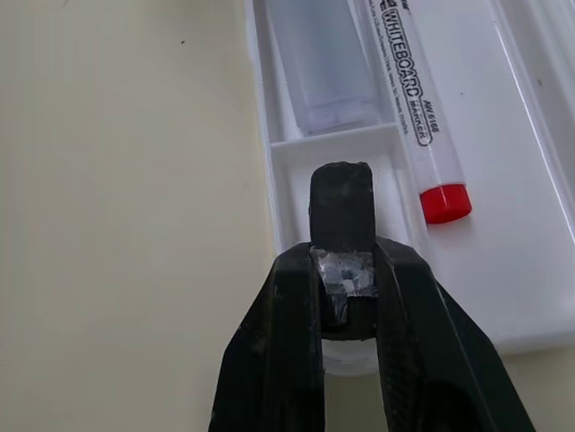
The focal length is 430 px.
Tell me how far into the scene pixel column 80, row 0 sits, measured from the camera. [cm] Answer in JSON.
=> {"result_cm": 16.5}
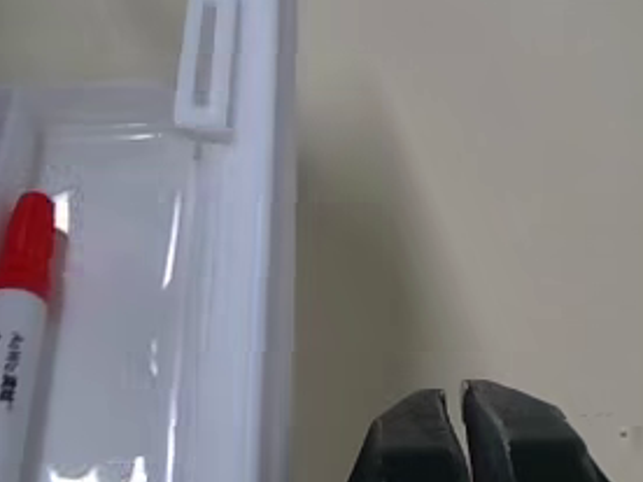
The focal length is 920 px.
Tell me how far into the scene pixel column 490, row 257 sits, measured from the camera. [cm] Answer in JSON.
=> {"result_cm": 21.9}
